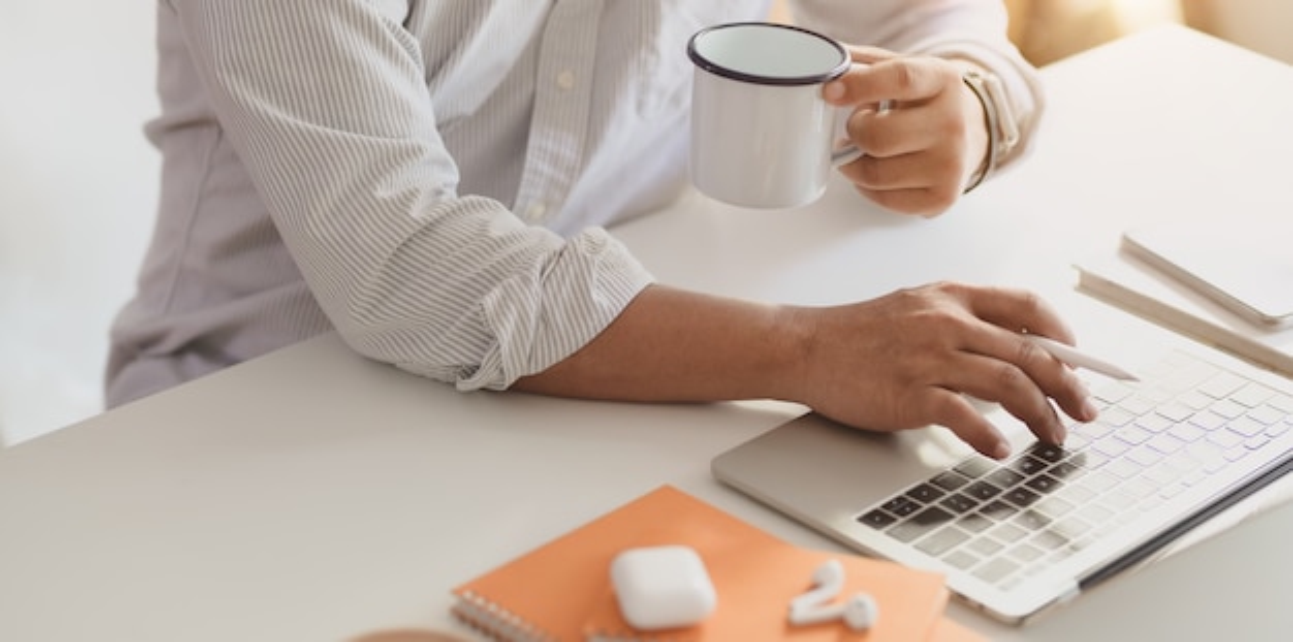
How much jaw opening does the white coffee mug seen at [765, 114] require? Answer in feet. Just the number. 0.3
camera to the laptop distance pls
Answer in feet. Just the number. 4.0
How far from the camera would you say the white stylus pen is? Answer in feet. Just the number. 4.2
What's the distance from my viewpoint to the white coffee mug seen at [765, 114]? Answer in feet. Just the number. 4.2
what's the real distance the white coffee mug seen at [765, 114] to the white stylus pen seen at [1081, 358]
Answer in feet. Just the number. 0.6
